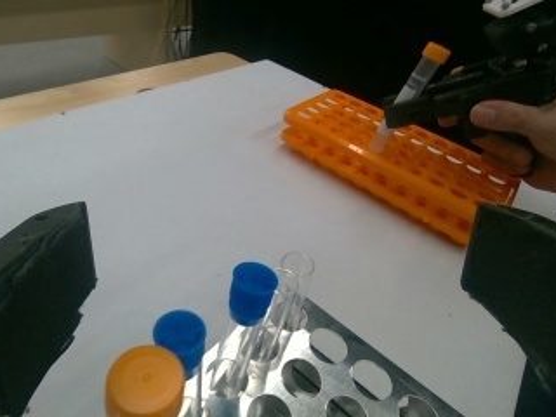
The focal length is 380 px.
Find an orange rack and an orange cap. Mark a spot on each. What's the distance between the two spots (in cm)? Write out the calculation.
Orange rack: at (431, 178), depth ~ 37.2 cm
Orange cap: at (145, 386), depth ~ 9.6 cm
Gap in the image plane ~ 22.9 cm
Depth gap = 37.2 - 9.6 = 27.6 cm
Distance = sqrt(gap in the image plane**2 + depth gap**2) = sqrt(22.9**2 + 27.6**2) = 35.9 cm
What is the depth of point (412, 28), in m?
1.030
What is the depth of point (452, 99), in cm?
32.3
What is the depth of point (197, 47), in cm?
152.2
